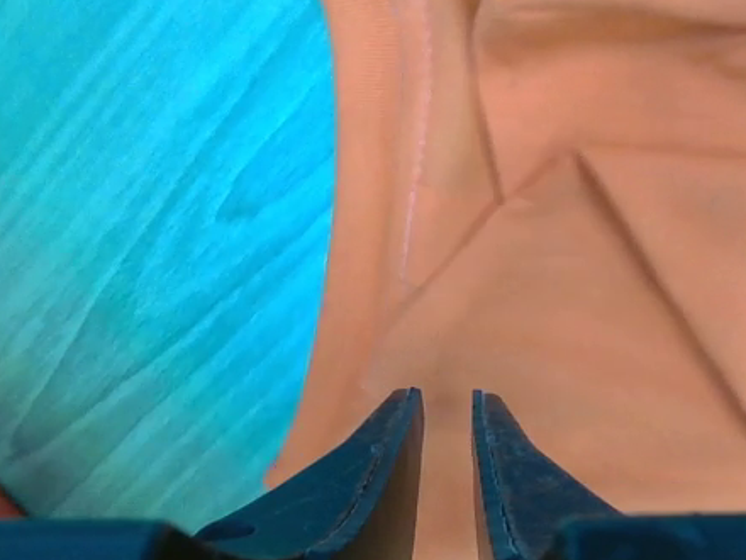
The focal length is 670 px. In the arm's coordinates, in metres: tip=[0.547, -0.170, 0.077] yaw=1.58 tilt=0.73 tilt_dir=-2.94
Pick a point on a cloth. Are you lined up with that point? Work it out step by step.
Cloth: pixel (675, 185)
Spot straight below the gripper: (475, 360)
Offset right in the picture ≈ 0.053 m
Offset up in the picture ≈ 0.049 m
Picture right, in the arm's axes = (cos(yaw), sin(yaw)) = (cos(1.58), sin(1.58)) = (-0.009, 1.000)
Picture up, in the arm's axes = (-sin(yaw), cos(yaw)) = (-1.000, -0.009)
Move = offset right * picture right + offset up * picture up = 0.053 * (-0.009, 1.000) + 0.049 * (-1.000, -0.009) = (-0.049, 0.053) m
New position = tip + move = (0.547, -0.170) + (-0.049, 0.053) = (0.498, -0.117) m
Distance to move = sqrt((-0.049)^2 + 0.053^2) = 0.072 m
Lined up (within 0.02 m)? 0.072 >= 0.02, so no
